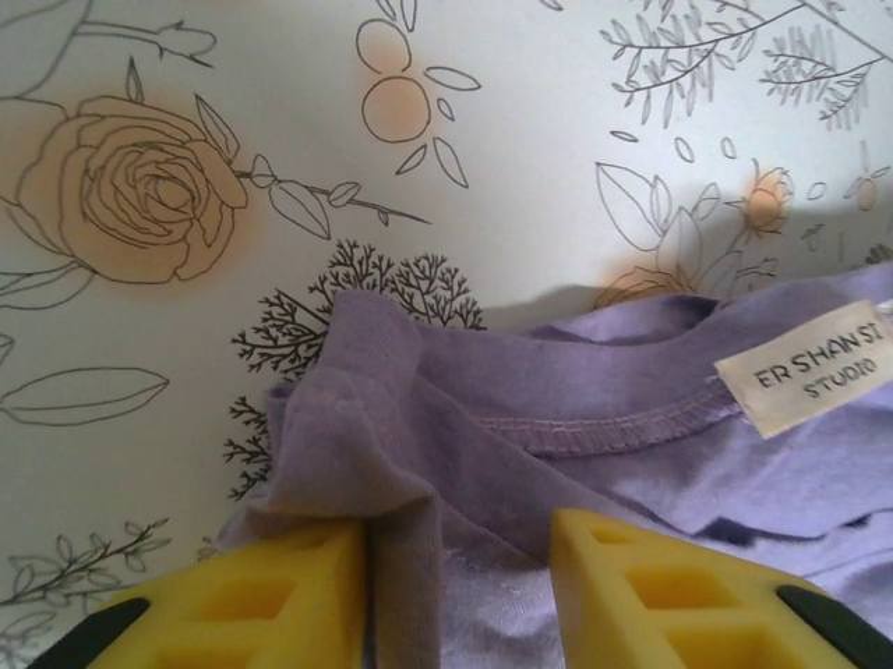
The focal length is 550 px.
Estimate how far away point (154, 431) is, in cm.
8.4
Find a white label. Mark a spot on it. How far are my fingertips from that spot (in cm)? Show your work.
Where the fingertips would meet: pixel (461, 534), depth ≈ 9.4 cm
White label: pixel (832, 358), depth ≈ 10.7 cm
Ahead = object depth − fingertip depth = 10.7 − 9.4 = 1.3 cm
Right of the fingertips ≈ 7.4 cm
Down from the fingertips ≈ -3.0 cm
Straight-line distance = √(ahead² + right² + down²) = √(1.3² + 7.4² + (-3.0)²) = 8.1 cm
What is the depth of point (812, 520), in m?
0.121
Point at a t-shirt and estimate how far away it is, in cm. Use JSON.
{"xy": [451, 438], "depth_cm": 9.9}
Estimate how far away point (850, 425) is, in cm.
11.6
